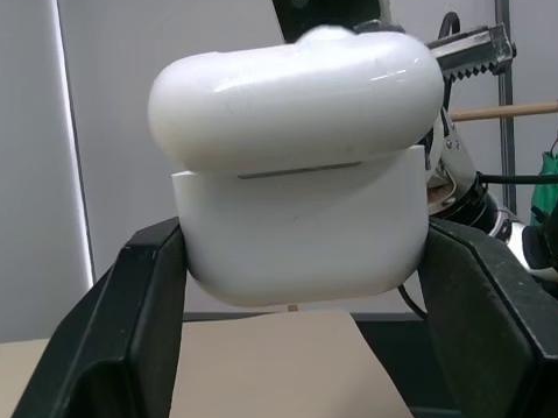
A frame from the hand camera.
Input: Locate a white case and estimate the distance from the camera (mm).
Output: (297, 167), 80 mm
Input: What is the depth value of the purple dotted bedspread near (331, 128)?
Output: can't see any purple dotted bedspread
Input: What's the 3D distance the spot at pixel (214, 129) to the spot at pixel (299, 168)?
Output: 17 mm
